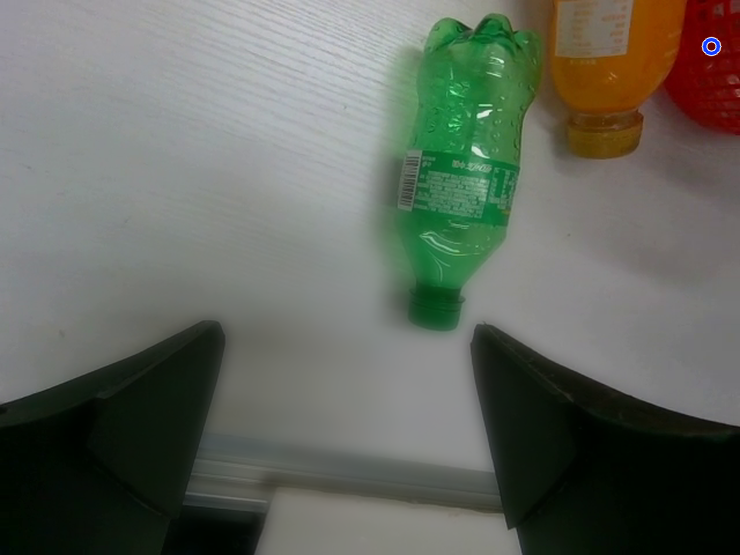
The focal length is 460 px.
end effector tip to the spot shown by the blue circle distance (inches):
10.5
